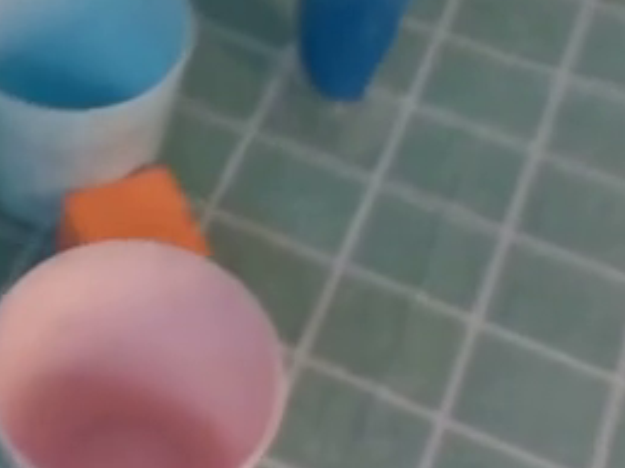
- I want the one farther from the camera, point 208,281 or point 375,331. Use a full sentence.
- Comparing point 208,281 with point 375,331, the object at greater depth is point 375,331.
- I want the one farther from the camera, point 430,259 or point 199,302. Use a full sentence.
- Comparing point 430,259 with point 199,302, the object at greater depth is point 430,259.
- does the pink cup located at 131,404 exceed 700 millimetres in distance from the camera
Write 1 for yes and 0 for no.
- 0
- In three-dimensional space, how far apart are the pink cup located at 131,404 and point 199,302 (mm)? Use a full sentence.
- The distance separating the pink cup located at 131,404 and point 199,302 is roughly 50 millimetres.
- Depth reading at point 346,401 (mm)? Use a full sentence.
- From the viewpoint of this photo, point 346,401 is 461 millimetres away.
